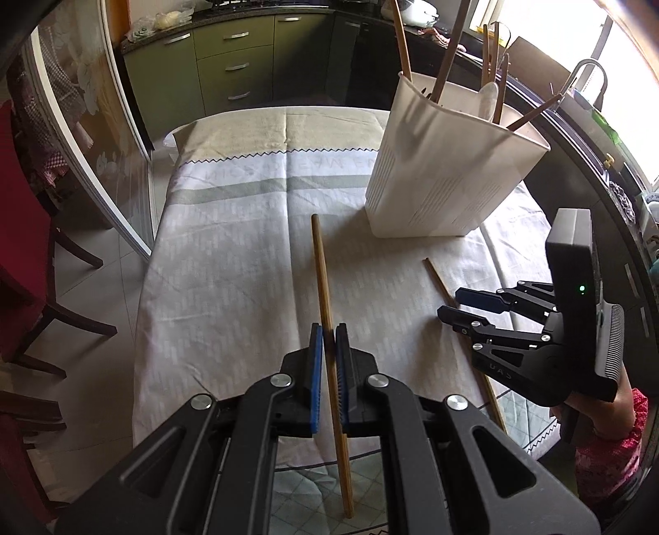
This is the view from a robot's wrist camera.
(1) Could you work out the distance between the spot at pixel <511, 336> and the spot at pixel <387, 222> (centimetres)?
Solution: Around 15.0cm.
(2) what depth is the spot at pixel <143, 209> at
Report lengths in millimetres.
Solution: Estimated at 889mm.
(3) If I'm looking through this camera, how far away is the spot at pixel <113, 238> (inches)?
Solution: 37.9in.
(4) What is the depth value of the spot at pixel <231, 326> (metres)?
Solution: I'd estimate 0.203m.
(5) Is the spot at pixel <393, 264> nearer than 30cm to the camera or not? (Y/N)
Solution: Y.
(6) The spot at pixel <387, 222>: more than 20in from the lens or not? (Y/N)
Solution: N.
